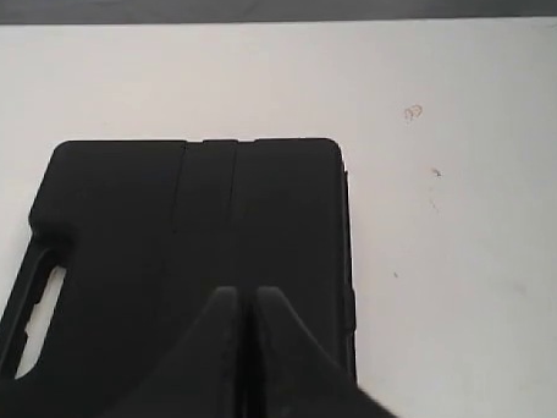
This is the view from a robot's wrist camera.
[request] Estimate depth: the point at (505, 0).
[reply] 0.897 m
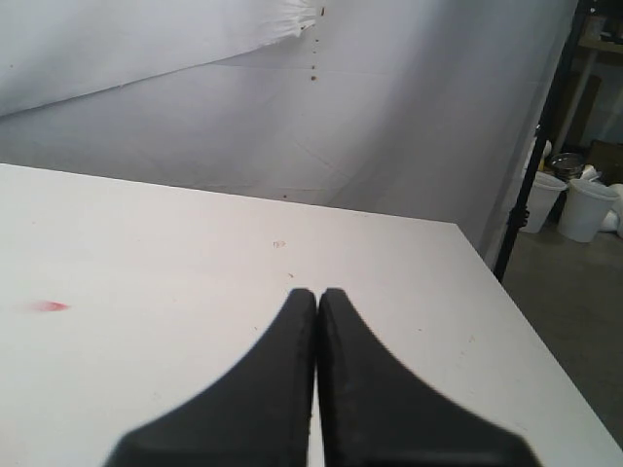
[request] Estimate depth: the point at (507, 336).
[reply] 0.505 m
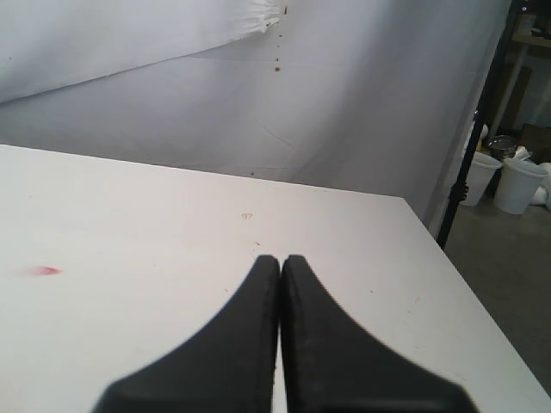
[request] Estimate depth: the point at (465, 345).
[reply] 0.434 m
